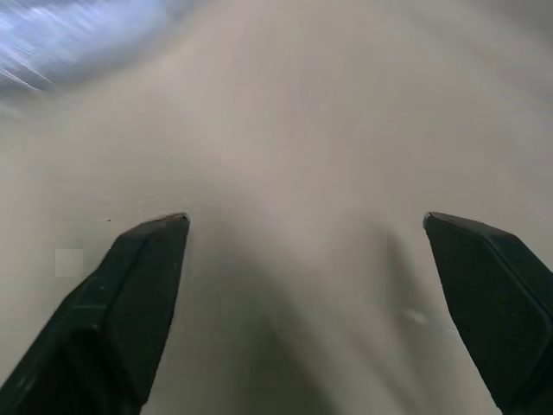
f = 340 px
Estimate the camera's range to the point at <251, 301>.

Looks like 4.0 inches.

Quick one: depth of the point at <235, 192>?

Around 4.8 inches.

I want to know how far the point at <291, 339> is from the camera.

About 3.8 inches.

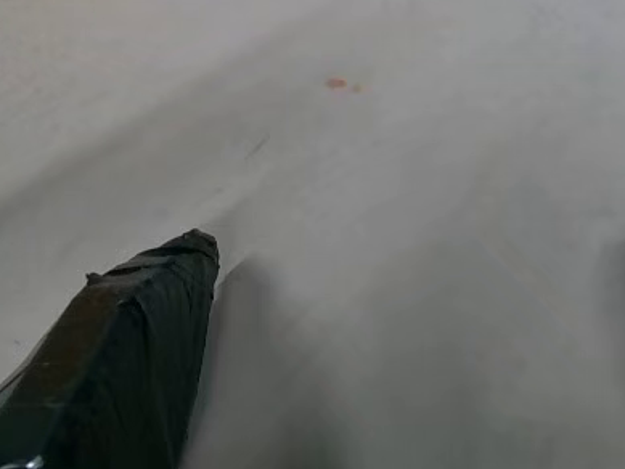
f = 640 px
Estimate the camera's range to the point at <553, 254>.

Looks like 4.3 inches.

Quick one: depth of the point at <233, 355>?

Around 4.1 inches.

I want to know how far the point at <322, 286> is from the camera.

About 4.3 inches.

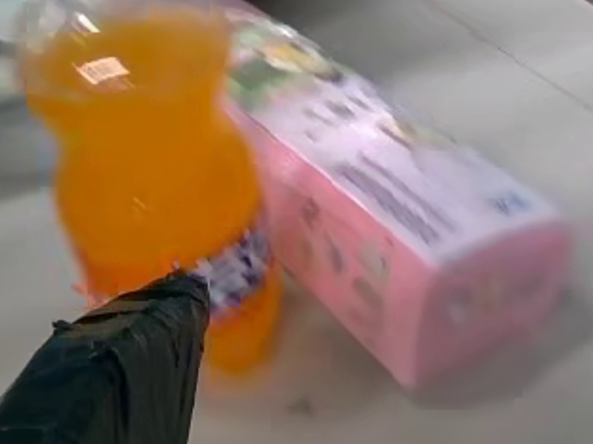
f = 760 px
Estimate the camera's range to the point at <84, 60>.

Looks like 7.9 inches.

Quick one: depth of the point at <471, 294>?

Around 9.2 inches.

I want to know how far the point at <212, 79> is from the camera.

About 8.0 inches.

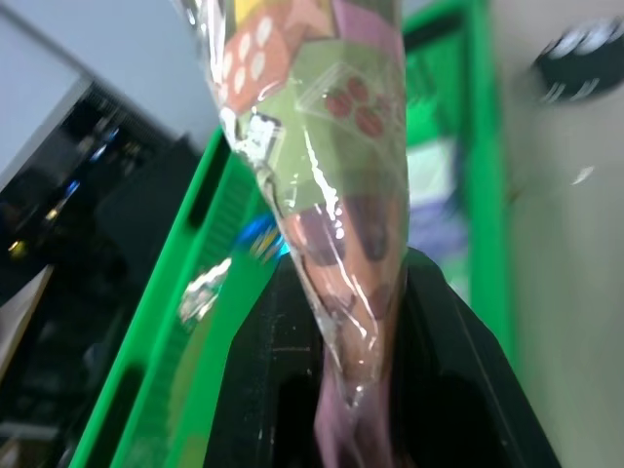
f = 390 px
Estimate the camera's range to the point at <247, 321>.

Looks like 2.6 inches.

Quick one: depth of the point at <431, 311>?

Around 2.5 inches.

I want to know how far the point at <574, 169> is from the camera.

About 11.5 inches.

